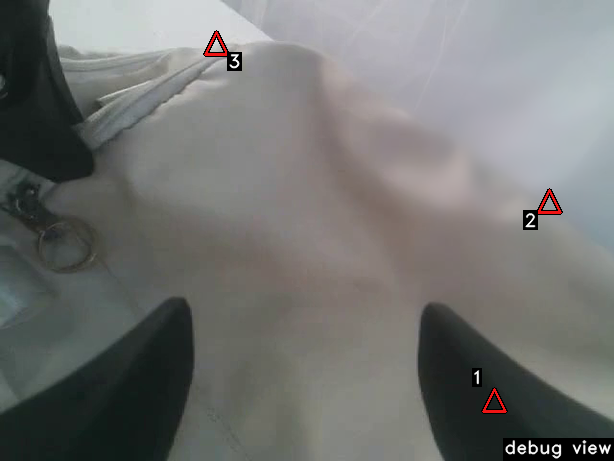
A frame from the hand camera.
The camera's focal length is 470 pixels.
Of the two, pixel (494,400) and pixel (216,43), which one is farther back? pixel (216,43)
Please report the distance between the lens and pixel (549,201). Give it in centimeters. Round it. roughly 58 centimeters
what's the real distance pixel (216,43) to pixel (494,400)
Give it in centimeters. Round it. roughly 66 centimeters
